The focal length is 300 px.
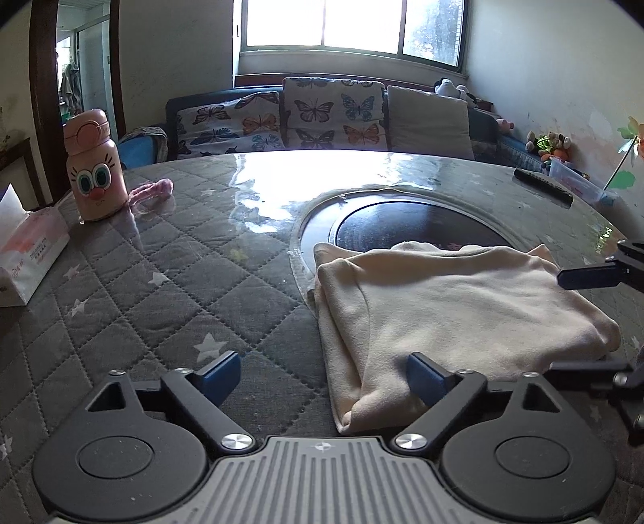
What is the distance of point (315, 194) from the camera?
0.380 metres

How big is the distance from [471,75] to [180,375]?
10.455ft

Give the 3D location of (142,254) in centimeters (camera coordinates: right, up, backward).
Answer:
(-18.9, 3.0, -26.9)

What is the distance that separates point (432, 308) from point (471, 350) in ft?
0.143

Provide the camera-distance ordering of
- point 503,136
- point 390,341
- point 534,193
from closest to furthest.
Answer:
point 390,341
point 534,193
point 503,136

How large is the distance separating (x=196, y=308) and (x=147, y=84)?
201.3 cm

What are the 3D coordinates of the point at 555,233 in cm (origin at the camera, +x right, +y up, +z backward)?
(36.5, 7.9, -36.6)

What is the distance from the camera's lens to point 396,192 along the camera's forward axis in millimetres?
411

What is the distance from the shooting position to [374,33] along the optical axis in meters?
1.954

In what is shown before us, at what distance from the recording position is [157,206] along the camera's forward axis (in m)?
0.347

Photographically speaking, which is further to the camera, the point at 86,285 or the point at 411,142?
the point at 411,142

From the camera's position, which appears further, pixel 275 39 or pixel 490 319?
pixel 275 39

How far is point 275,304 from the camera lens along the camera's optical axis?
227 millimetres

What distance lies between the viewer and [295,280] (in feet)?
0.817

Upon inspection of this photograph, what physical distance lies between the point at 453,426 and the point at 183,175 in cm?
50.6

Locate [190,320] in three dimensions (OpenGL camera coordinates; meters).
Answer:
(-0.100, -0.028, -0.208)

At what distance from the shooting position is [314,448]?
5.7 centimetres

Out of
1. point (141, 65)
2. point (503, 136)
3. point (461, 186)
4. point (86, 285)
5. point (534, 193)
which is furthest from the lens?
point (503, 136)

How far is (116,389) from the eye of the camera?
0.074m

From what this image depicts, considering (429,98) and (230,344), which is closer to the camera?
(230,344)

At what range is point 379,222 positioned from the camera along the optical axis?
0.341 metres

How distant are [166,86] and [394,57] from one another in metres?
1.944

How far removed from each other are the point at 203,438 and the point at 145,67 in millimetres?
2168
